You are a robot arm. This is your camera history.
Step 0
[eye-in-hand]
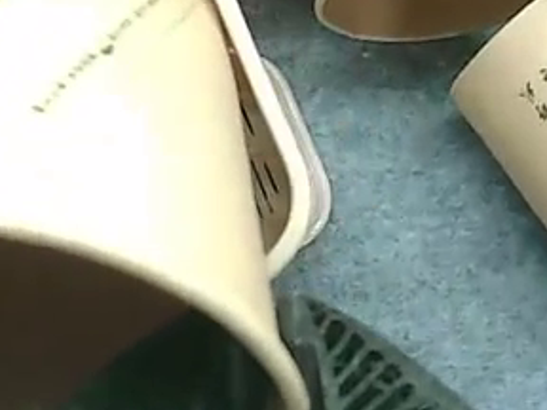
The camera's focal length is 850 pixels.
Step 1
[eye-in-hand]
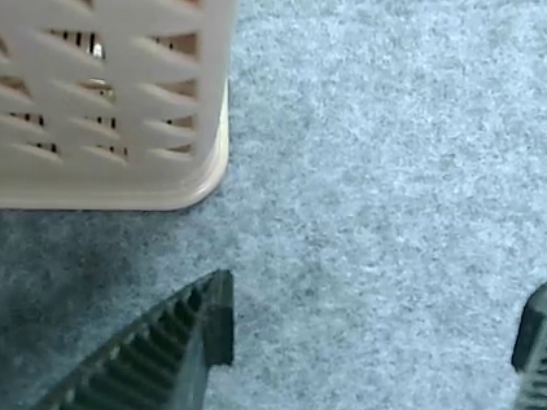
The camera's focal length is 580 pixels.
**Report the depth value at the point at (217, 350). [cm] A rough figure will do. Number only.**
11

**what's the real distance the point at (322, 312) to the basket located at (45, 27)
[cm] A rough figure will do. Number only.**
11

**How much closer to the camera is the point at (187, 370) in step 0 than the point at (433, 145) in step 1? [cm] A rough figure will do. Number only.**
8

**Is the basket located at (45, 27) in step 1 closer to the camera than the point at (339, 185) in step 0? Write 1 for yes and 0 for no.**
1

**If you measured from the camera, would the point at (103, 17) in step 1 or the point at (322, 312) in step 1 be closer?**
point at (103, 17) in step 1

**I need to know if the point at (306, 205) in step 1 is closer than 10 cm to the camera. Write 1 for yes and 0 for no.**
0

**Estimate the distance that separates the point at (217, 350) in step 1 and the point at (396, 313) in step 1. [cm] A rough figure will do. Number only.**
8

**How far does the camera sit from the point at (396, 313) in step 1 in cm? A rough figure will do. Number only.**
17

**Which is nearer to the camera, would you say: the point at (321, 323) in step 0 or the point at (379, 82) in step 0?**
point at (321, 323) in step 0

